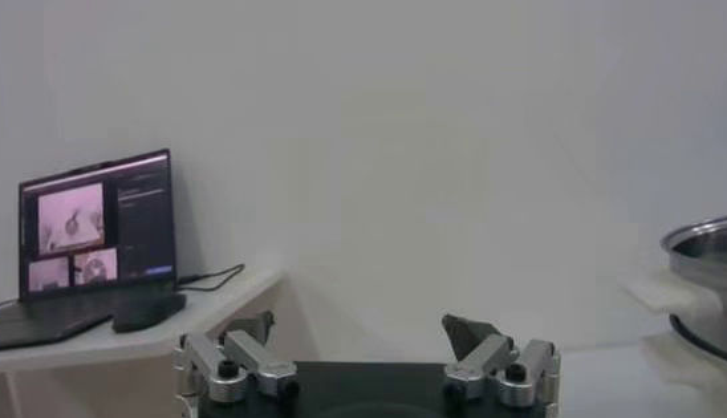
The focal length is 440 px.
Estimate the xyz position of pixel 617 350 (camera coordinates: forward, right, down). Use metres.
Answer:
(0.685, 0.391, 0.219)

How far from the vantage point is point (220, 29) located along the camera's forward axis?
2.594ft

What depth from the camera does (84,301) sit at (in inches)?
28.00

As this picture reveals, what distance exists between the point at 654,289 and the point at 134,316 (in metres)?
0.555

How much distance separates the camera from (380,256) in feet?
2.507

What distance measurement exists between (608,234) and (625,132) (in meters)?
0.159

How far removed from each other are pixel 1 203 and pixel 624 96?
1213 mm

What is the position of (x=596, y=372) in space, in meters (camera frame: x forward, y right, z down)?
(0.636, 0.334, 0.234)

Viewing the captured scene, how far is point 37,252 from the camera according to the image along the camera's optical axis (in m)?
0.835

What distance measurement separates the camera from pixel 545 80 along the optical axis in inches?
27.64

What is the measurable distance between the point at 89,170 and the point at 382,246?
1.945ft

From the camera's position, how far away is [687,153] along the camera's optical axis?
676mm

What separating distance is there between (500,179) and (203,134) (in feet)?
1.771

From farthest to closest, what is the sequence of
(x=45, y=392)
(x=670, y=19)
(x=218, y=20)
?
(x=45, y=392), (x=218, y=20), (x=670, y=19)

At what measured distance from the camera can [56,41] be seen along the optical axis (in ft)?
2.801

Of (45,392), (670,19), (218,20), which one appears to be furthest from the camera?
(45,392)

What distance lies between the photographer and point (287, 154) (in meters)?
0.783

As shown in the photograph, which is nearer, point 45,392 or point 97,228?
point 97,228

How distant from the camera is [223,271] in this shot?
2.626ft

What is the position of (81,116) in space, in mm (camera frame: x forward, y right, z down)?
(855, -572, -188)

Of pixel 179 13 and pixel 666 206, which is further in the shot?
pixel 179 13

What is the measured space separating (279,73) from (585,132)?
51.9 centimetres

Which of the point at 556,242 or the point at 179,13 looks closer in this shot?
the point at 556,242
